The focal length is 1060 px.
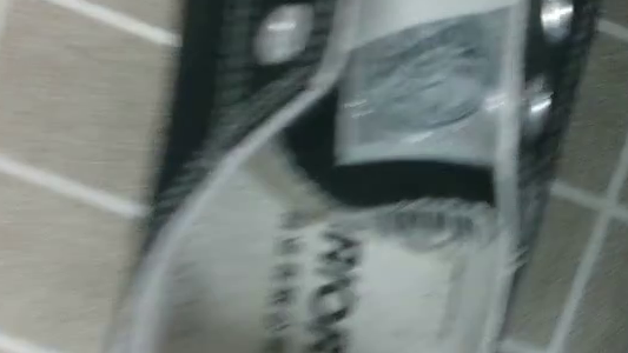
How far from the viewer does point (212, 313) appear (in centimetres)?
23.4

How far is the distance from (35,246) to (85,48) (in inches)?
1.82

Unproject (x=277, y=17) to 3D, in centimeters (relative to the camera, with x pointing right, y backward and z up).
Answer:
(-0.5, -17.0, 2.5)

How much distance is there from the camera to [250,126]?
169 millimetres

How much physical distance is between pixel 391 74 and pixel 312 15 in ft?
0.048

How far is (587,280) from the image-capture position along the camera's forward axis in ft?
0.796

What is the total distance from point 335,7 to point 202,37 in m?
0.034

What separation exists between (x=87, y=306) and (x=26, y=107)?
1.84 inches

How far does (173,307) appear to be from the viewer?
0.236 metres

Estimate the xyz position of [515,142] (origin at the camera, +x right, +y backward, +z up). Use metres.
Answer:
(0.030, -0.157, 0.005)

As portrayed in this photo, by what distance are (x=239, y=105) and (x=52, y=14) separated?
3.77 inches

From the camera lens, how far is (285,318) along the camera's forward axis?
0.231m

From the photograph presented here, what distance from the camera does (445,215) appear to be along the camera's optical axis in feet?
0.520

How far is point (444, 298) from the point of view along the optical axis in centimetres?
22.5

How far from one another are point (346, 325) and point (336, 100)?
0.071 meters

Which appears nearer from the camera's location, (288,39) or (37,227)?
(288,39)

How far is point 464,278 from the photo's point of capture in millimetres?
223

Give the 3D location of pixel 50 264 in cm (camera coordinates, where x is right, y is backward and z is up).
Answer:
(-5.9, -25.5, -2.0)

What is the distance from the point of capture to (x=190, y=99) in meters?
0.186

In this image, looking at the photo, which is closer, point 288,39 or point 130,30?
point 288,39
